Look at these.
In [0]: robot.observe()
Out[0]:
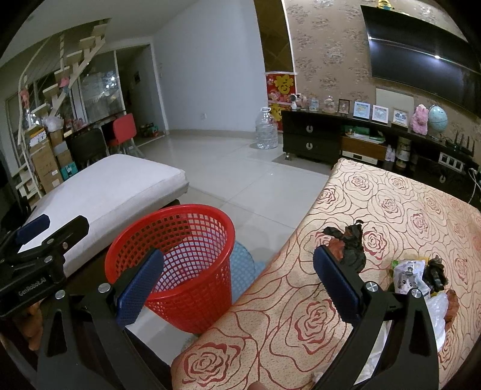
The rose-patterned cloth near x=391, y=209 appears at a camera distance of 0.33 m.
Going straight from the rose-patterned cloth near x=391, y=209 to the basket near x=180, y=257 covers 0.49 m.
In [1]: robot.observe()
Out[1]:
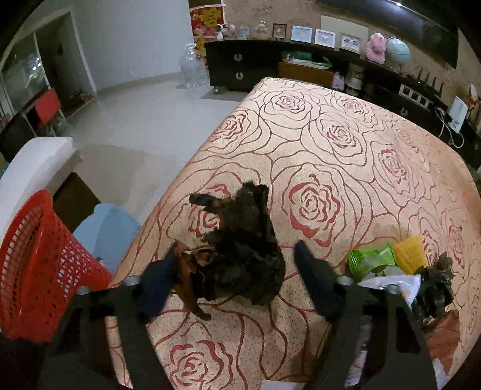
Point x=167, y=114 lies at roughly 1.15 m from the camera.
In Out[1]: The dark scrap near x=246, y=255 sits 0.10 m from the camera.
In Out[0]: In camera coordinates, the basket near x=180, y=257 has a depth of 0.37 m.
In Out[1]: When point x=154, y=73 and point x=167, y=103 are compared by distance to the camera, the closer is point x=167, y=103.
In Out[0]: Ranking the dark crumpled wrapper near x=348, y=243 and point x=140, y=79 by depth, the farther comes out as point x=140, y=79.
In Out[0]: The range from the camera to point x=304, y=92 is 1.52 m.
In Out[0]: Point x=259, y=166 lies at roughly 1.55 m from the camera.
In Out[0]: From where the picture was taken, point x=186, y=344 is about 0.46 m away.
